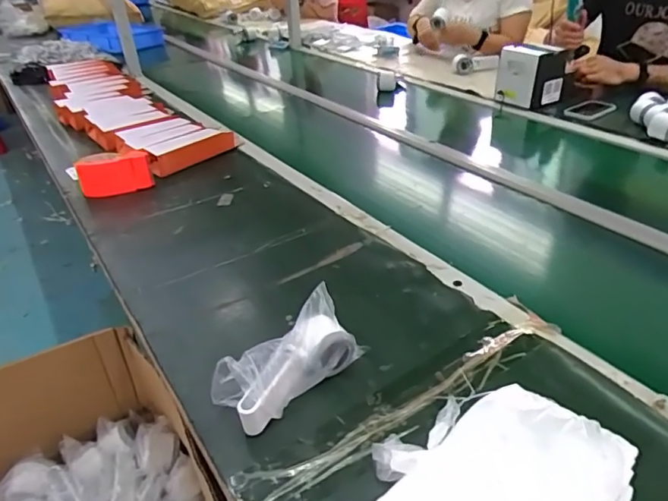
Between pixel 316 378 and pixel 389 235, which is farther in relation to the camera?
pixel 389 235

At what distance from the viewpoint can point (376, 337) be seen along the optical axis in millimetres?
668

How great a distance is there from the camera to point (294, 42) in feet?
7.129

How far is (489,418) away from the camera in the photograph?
501 mm

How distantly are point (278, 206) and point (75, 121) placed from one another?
0.749 m

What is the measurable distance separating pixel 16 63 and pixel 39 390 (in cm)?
182.0

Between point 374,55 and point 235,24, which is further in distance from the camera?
point 235,24

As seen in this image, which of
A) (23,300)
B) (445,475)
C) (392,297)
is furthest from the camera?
(23,300)

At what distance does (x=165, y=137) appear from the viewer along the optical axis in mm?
1174

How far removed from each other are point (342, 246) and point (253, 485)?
1.440 feet

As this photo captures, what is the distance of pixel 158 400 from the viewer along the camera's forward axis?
866 millimetres

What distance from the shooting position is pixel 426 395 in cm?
57.8

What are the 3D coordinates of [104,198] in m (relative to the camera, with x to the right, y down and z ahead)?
(-0.473, -0.107, 1.048)

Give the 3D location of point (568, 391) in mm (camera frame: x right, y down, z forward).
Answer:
(255, 153, 554)

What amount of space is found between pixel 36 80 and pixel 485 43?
1658 millimetres

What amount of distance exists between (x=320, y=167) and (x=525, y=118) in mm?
715

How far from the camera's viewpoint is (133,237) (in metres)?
0.919

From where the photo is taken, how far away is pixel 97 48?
2.265m

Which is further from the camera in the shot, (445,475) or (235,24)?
(235,24)

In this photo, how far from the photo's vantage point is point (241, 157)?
1.192 m

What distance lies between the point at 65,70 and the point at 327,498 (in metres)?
1.938

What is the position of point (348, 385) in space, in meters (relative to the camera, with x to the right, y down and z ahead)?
(0.018, 0.162, 0.612)

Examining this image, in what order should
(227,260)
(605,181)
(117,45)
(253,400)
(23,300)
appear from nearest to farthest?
(253,400), (227,260), (605,181), (23,300), (117,45)
